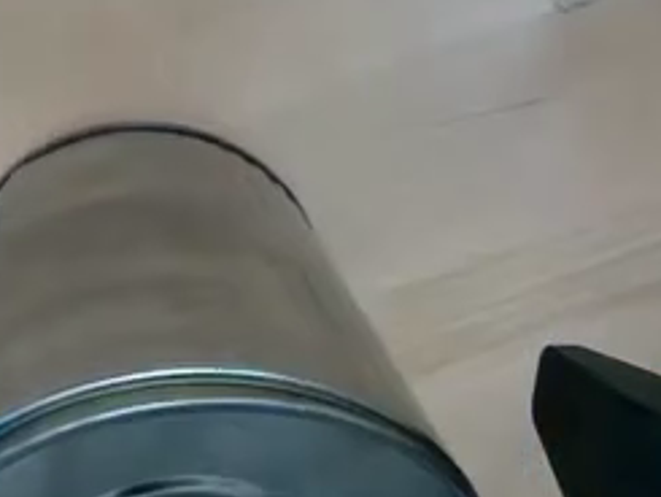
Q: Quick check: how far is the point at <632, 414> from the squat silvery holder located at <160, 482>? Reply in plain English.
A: A straight line from the point at <632, 414> to the squat silvery holder located at <160, 482> would be 4.8 centimetres long.
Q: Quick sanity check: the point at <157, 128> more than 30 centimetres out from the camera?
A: Nope
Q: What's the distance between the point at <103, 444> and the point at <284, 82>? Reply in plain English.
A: The segment joining the point at <103, 444> and the point at <284, 82> has a length of 9.6 centimetres.
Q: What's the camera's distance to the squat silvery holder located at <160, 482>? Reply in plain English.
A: From the lens, the squat silvery holder located at <160, 482> is about 8.8 centimetres away.
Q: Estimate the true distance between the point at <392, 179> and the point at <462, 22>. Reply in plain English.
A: The point at <392, 179> and the point at <462, 22> are 3.2 centimetres apart.
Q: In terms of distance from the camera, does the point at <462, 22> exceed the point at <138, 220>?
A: Yep
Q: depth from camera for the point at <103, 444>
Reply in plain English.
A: Judging by eye, the point at <103, 444> is 8.5 centimetres from the camera.
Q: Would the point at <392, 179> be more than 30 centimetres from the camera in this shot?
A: Nope
